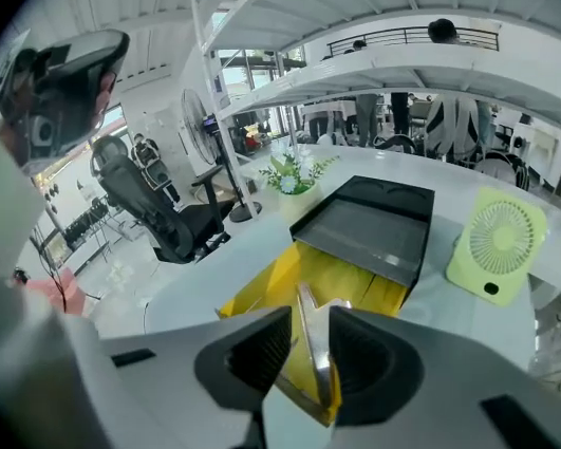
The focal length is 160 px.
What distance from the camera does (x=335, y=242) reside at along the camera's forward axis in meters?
0.239

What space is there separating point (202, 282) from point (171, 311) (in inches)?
3.58

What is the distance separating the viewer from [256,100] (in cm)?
56.5

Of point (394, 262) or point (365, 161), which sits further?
point (365, 161)

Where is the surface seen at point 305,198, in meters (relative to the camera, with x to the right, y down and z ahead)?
(0.060, -0.064, 0.374)

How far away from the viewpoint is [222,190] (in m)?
2.499

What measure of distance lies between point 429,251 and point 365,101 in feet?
7.696

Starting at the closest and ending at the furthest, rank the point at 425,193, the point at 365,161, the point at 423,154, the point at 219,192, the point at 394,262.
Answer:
the point at 394,262 < the point at 425,193 < the point at 365,161 < the point at 423,154 < the point at 219,192

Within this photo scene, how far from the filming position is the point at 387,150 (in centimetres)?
85.2

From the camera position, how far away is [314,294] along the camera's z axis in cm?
23.9

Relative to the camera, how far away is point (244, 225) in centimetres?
174.9

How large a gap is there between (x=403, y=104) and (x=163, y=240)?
3.410 metres

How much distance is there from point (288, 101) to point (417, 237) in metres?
1.268

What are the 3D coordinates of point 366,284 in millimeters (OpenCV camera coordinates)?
(135, 98, 221)

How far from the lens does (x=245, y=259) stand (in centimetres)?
35.1

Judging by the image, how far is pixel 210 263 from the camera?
366 millimetres

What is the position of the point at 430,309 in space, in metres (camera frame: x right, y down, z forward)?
(0.212, 0.125, 0.151)

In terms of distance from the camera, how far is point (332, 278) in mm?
250

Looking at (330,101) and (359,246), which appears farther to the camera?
(330,101)

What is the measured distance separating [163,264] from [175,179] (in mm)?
2000

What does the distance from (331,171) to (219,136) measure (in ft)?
4.341

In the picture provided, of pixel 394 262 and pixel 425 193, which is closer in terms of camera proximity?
pixel 394 262

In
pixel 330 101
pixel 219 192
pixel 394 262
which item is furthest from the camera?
pixel 219 192
